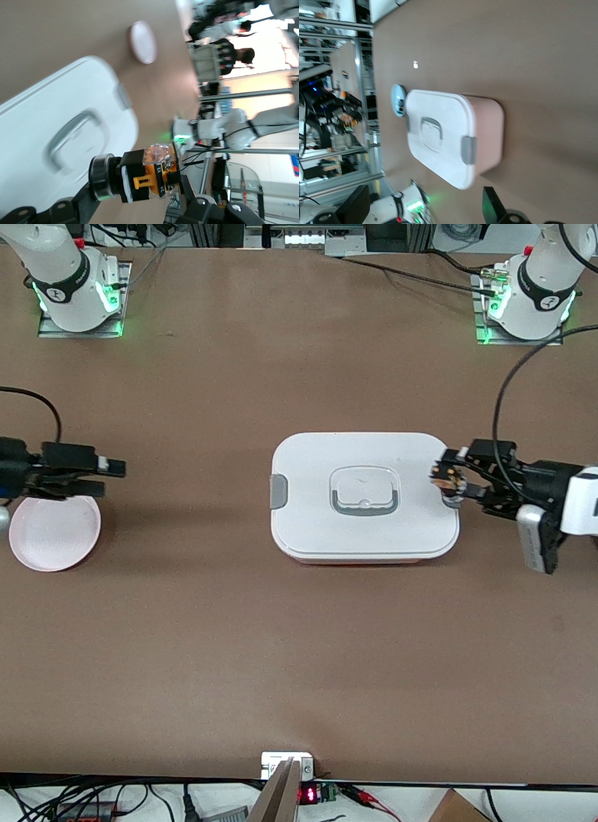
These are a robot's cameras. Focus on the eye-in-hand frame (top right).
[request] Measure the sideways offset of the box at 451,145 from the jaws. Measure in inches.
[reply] Roughly 1.6 inches to the right for the box at 451,145.
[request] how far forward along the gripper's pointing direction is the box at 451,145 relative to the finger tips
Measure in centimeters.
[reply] 30.2 centimeters ahead.
